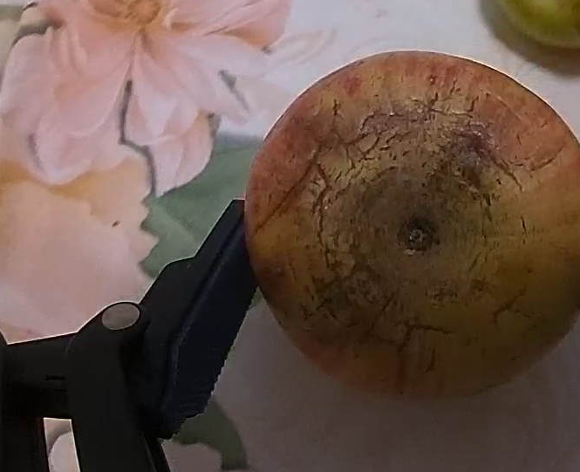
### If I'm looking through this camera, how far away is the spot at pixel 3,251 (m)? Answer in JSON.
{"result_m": 0.15}

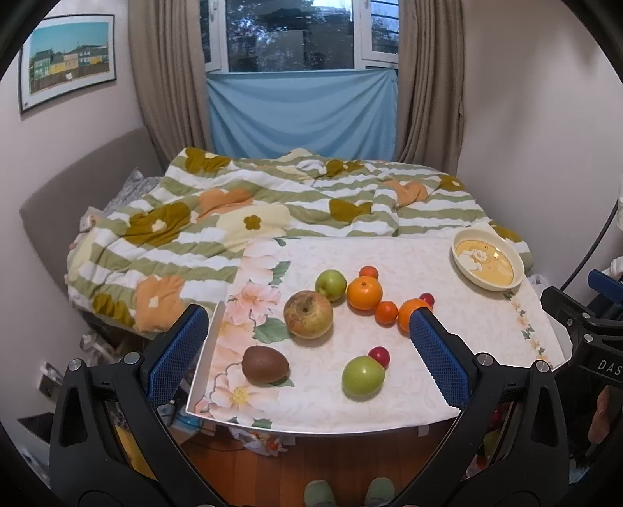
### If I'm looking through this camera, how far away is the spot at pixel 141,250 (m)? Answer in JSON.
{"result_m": 0.77}

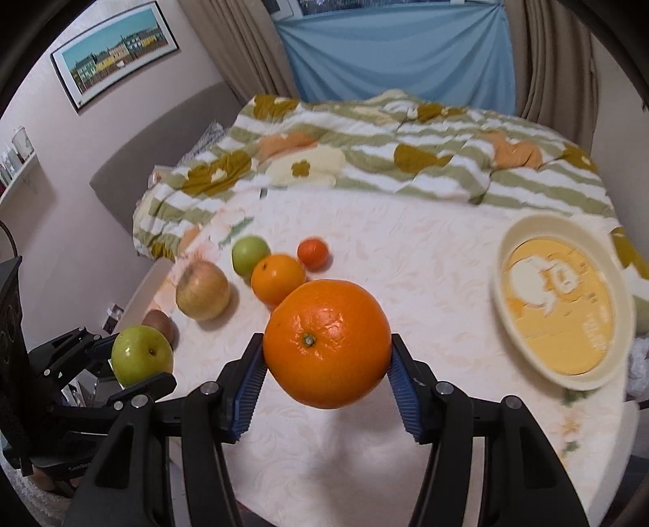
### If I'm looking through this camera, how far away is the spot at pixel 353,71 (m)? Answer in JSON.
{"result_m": 1.09}

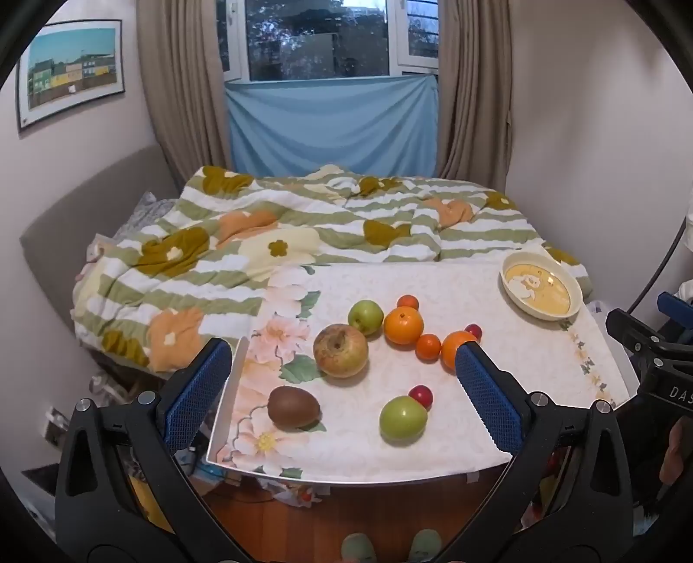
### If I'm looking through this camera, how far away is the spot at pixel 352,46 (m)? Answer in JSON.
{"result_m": 1.17}

